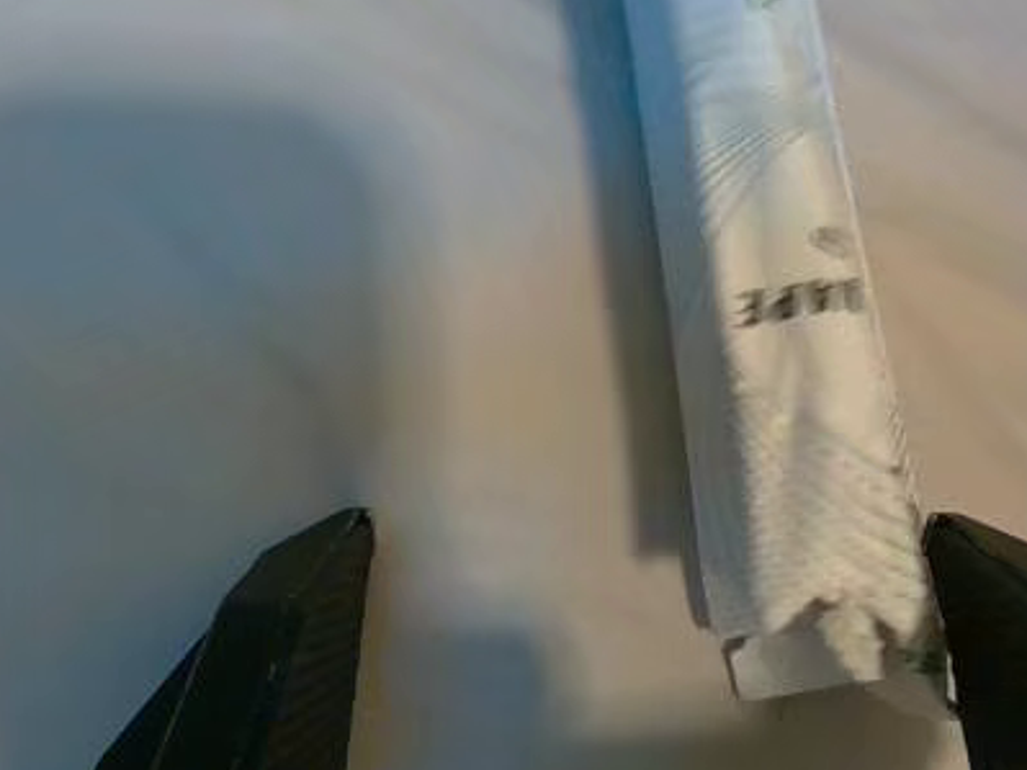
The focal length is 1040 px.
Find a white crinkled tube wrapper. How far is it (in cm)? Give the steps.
Position in the image: (760, 281)
Edges: (664, 283), (860, 249)
Size in the image = √((860 - 664)² + (283 - 249)²) = 199 px
Real size ≈ 1.9 cm
Distance = focal length · real size / size in the image = 1040 · 1.9 / 199 = 9.9 cm
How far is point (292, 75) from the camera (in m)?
0.112
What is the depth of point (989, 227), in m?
0.138
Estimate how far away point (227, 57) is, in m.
0.110
